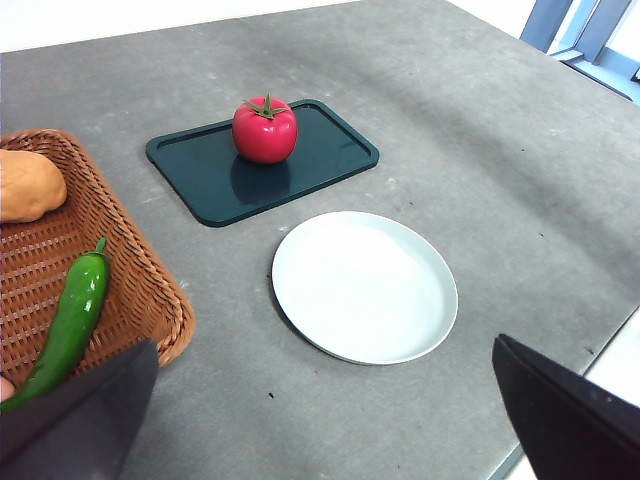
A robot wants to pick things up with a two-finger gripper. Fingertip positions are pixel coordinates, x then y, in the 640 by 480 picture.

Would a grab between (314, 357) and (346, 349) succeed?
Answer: No

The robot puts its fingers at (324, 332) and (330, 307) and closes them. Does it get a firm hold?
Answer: No

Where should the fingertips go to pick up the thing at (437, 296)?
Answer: [[326, 366], [332, 337]]

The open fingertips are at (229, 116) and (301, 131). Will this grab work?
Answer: Yes

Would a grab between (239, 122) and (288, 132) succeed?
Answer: No

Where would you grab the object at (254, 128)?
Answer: [[228, 119], [300, 132]]

